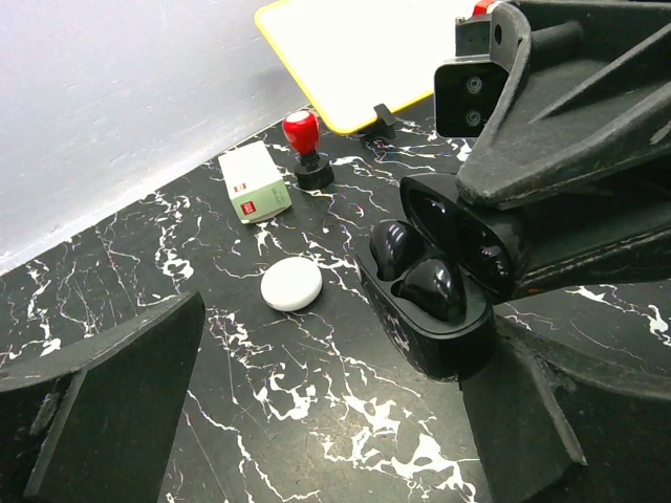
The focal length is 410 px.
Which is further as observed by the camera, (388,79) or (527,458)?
(388,79)

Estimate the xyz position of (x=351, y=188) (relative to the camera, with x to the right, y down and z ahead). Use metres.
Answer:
(0.025, -0.069, 0.429)

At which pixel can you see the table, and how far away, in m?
(262, 397), 0.275 m

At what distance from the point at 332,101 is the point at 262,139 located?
0.133 m

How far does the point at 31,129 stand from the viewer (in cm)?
45.3

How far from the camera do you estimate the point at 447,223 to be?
10.5cm

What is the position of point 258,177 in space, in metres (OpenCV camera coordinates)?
(-0.070, -0.077, 0.413)

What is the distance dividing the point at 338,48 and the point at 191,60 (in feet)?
0.622

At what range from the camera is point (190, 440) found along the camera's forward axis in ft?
0.865

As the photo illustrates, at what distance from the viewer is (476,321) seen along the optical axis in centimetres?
9.1

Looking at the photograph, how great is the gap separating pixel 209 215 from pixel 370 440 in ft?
1.014

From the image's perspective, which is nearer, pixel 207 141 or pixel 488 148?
pixel 488 148

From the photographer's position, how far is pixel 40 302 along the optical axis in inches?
16.25

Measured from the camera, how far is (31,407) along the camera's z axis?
0.066 metres

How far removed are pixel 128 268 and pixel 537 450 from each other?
1.370 feet

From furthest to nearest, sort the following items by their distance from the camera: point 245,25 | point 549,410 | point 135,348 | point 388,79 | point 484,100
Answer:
point 245,25 > point 388,79 > point 484,100 > point 135,348 > point 549,410

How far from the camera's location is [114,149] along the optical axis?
515mm

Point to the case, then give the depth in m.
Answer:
(447, 334), 0.091 m

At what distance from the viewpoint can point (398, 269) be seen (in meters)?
0.108
